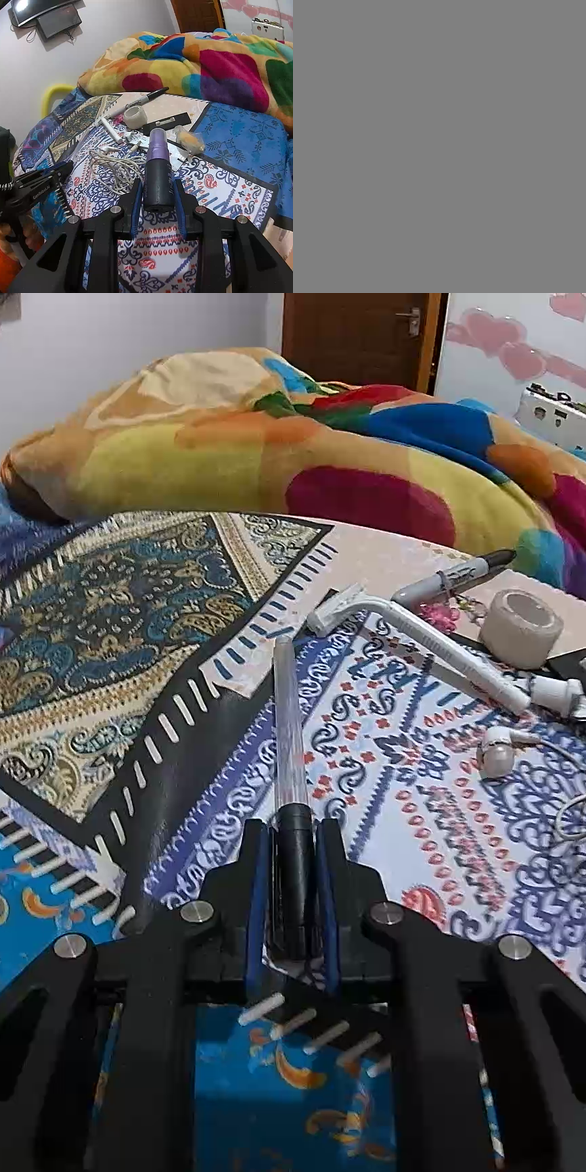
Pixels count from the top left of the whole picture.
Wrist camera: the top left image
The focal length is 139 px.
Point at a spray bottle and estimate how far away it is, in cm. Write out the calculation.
Position in the image: (157, 166)
Opposite edges: (144, 170), (171, 169)
Size in pixels = sqrt((171 - 144)^2 + (170 - 169)^2) = 27 px
True size: about 2.3 cm
Distance = focal length * true size / size in pixels = 139 * 2.3 / 27 = 11.8 cm
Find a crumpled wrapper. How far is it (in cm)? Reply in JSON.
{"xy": [189, 139], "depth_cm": 15.6}
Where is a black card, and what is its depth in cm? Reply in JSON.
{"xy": [168, 124], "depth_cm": 20.7}
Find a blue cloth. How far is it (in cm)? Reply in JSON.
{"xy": [245, 139], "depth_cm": 15.2}
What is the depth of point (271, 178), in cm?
11.2
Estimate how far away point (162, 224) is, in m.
0.126
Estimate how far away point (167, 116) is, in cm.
22.2
